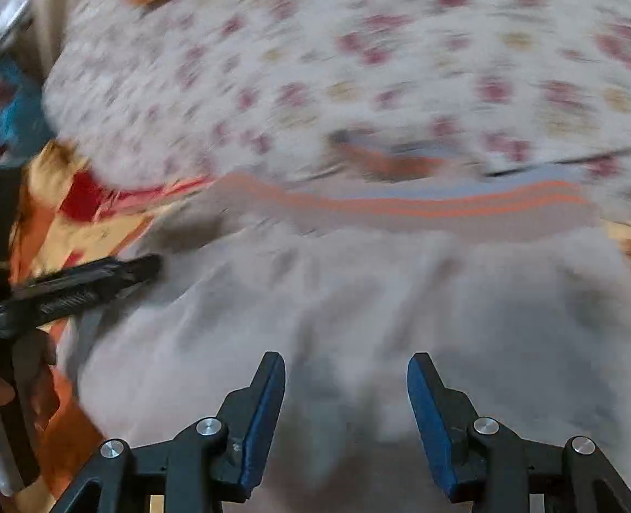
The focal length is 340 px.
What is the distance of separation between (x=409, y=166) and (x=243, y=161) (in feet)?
0.657

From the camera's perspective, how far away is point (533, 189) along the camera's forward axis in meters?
0.198

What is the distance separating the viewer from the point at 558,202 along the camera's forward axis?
0.595 feet

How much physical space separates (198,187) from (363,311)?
1.051ft

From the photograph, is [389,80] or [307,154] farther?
[307,154]

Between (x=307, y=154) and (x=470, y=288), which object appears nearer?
(x=470, y=288)

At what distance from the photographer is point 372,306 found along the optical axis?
0.176 meters

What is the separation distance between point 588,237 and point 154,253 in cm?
34.3

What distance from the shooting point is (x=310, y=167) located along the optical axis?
0.349m

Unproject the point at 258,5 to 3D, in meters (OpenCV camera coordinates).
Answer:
(-0.074, -0.299, 0.317)

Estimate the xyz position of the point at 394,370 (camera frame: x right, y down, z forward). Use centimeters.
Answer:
(3.6, 5.2, 14.6)

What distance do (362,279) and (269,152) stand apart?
0.230 meters

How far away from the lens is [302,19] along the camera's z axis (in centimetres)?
30.2

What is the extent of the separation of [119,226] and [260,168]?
255 millimetres

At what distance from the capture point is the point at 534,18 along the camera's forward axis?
201mm

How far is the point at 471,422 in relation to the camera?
7.5 centimetres

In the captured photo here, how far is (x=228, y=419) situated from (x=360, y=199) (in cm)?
24.3

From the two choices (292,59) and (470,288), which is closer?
(470,288)

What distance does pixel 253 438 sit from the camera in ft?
0.246

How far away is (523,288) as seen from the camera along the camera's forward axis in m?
0.157

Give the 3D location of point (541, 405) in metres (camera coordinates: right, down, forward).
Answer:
(0.097, 0.064, 0.112)

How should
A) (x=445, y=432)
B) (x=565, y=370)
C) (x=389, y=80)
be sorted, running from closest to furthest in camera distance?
1. (x=445, y=432)
2. (x=565, y=370)
3. (x=389, y=80)

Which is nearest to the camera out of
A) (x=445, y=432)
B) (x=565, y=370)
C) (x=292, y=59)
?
(x=445, y=432)
